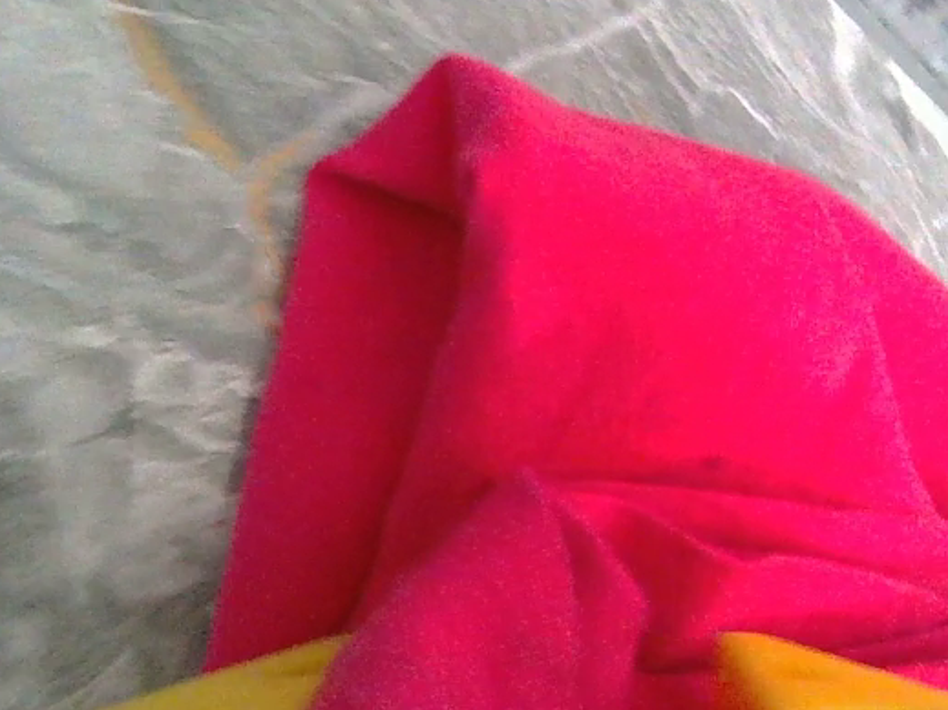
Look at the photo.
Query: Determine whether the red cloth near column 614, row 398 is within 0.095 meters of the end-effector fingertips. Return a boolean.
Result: True
